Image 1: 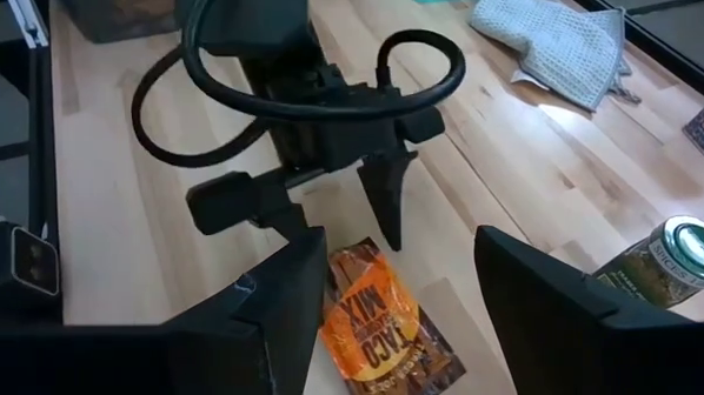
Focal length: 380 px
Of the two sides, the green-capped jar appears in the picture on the right.
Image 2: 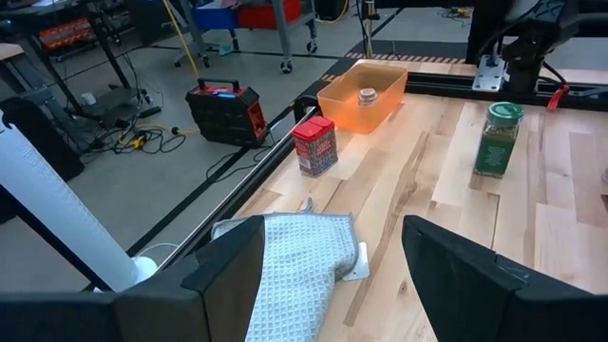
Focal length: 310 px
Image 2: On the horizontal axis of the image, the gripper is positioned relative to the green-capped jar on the left.
